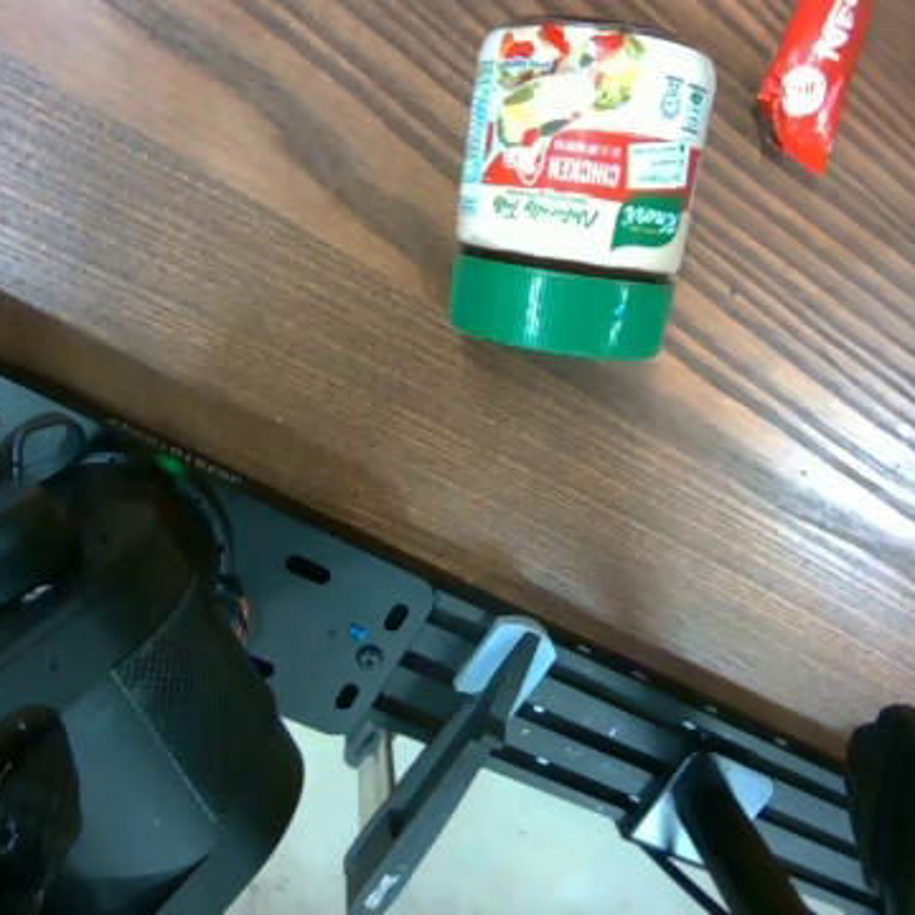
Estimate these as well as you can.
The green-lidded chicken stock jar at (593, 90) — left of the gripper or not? No.
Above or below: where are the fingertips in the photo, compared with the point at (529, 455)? Below.
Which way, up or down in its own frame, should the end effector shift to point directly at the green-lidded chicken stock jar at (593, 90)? Up.
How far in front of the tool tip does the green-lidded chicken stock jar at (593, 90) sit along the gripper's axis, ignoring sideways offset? 15.6 cm.
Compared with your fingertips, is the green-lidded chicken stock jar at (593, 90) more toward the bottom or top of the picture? Top.
